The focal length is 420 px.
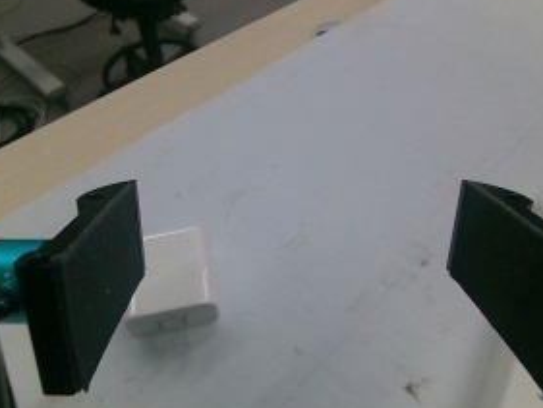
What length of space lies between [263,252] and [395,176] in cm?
11.1

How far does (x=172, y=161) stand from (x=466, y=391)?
0.23m

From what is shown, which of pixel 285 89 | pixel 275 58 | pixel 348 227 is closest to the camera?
pixel 348 227

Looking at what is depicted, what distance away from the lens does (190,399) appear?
0.20 meters

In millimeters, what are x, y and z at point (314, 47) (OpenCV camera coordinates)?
(40, -147, 394)

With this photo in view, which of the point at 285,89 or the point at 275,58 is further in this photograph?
the point at 275,58

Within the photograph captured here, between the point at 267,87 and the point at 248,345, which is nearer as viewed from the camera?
the point at 248,345

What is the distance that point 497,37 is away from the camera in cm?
41.2

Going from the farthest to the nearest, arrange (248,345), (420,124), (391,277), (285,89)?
(285,89) > (420,124) > (391,277) > (248,345)

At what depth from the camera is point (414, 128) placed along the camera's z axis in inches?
12.93

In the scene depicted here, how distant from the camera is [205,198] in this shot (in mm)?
282

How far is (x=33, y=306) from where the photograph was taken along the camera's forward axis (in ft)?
0.22

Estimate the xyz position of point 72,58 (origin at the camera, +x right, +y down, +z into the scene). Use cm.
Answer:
(-70.5, -51.3, 145.3)

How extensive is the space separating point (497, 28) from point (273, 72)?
0.24 metres

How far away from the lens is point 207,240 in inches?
10.27

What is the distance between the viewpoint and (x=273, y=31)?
0.43 m

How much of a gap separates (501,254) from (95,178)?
0.871ft

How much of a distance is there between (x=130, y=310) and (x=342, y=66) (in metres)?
0.28

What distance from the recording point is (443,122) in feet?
1.09

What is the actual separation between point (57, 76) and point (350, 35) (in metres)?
1.28

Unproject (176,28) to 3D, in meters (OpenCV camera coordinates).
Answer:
(-0.338, -0.626, 1.475)

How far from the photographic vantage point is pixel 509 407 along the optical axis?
178 millimetres

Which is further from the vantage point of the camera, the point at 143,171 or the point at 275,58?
the point at 275,58
